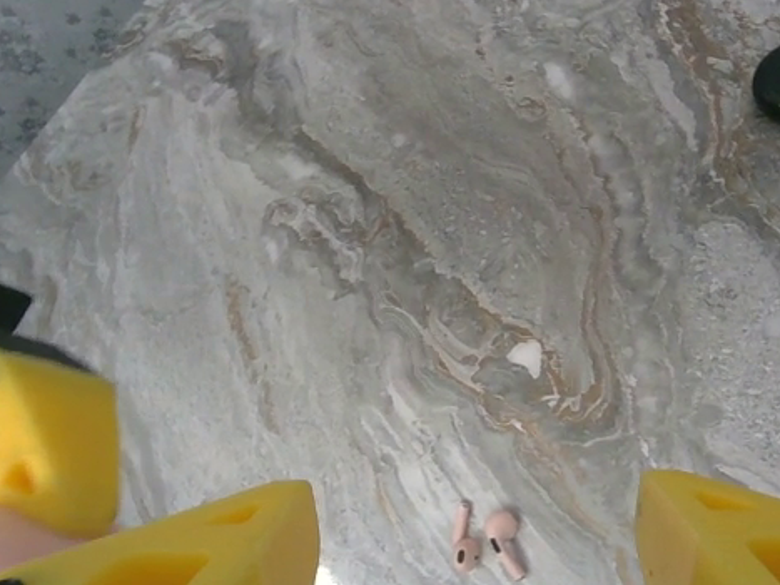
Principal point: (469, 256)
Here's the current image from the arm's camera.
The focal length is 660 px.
(1) Assuming camera axes x right, y down, z forward, what's the position vector of the white fleck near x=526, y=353 with respect to the gripper fingertips, in centimeters?
Solution: (3.1, 1.8, 26.7)
(2) vector from the fingertips to the earbud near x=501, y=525, camera axes (x right, y down, z forward), in centimeters?
Solution: (1.5, 9.8, 23.0)
